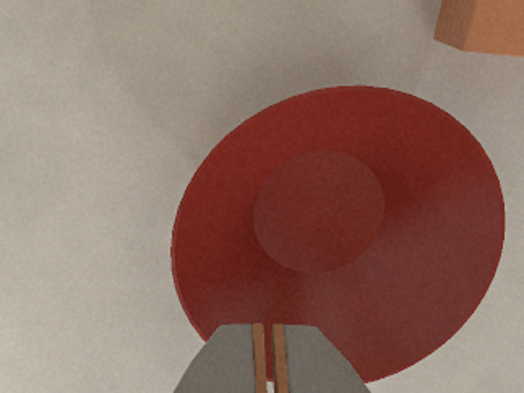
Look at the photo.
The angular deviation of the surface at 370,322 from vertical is 42°.
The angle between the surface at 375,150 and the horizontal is 47°.
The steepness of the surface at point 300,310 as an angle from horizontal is 47°.
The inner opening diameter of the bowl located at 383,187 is 0.087 m.
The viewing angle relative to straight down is 23°.
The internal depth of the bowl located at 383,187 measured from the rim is 0.026 m.
